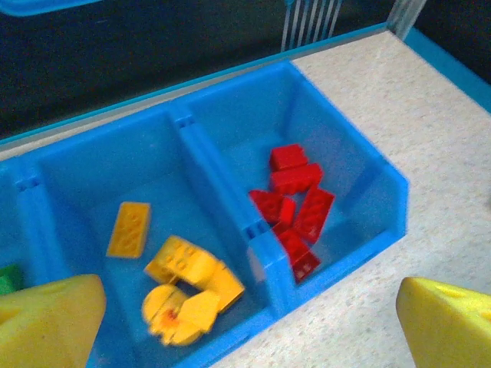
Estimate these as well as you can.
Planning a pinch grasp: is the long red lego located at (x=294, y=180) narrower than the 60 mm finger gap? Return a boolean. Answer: True
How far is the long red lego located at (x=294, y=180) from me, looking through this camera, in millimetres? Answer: 362 mm.
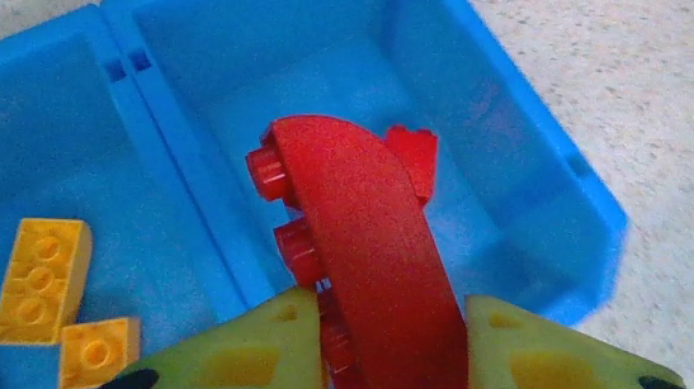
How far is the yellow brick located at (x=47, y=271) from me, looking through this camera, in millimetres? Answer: 262 mm.
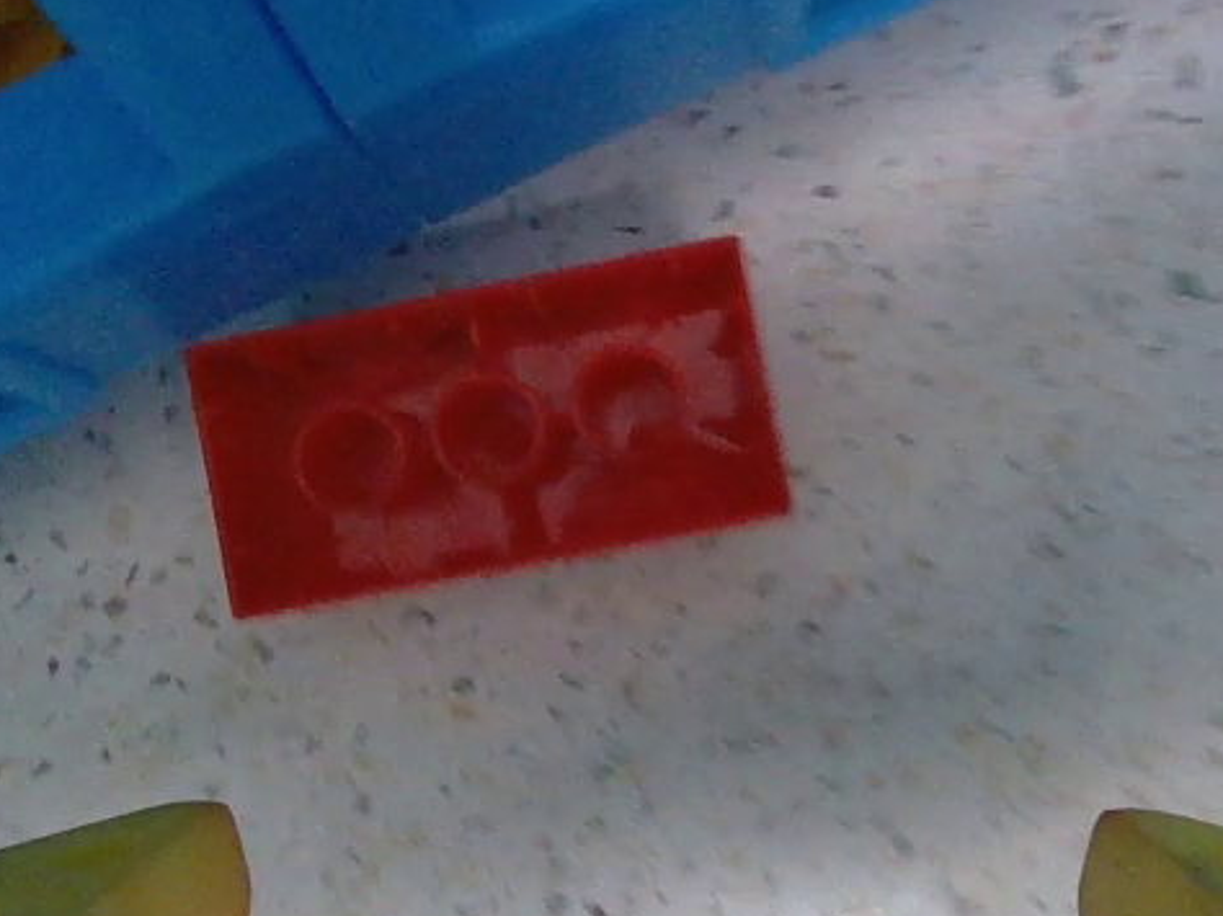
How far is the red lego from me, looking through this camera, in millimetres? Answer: 113 mm.
